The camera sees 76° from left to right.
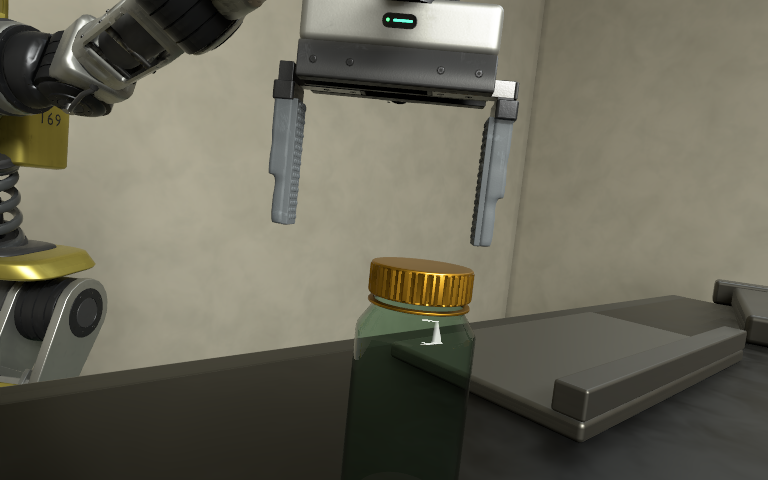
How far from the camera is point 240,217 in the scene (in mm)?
2218

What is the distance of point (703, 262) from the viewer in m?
2.74

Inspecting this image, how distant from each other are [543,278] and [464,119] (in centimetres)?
126.6

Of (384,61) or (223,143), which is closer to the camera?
(384,61)

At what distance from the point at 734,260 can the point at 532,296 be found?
1.25 metres

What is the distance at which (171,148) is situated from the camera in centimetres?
198.5

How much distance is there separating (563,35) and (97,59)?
3.47 metres

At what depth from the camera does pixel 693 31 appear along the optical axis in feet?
9.19

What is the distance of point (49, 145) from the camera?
2.639 ft

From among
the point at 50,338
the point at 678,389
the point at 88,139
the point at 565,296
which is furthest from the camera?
the point at 565,296

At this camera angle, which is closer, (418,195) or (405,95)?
(405,95)

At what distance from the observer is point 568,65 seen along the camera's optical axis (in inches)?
132.79

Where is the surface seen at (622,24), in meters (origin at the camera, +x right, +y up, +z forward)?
(1.517, 1.371, 3.104)

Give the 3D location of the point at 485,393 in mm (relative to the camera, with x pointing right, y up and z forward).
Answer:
(94, -143, 454)

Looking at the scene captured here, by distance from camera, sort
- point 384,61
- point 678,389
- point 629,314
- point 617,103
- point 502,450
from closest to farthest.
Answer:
point 384,61, point 502,450, point 678,389, point 629,314, point 617,103

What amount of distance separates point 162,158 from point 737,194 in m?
2.87

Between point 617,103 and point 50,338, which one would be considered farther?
point 617,103

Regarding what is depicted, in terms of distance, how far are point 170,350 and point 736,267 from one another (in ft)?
9.43

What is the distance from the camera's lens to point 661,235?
2902mm

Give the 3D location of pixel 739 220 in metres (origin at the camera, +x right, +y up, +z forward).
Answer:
(1.905, 0.105, 2.615)

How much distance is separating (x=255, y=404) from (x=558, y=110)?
346.2cm

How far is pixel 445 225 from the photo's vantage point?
3134 millimetres

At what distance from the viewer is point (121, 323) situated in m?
1.95
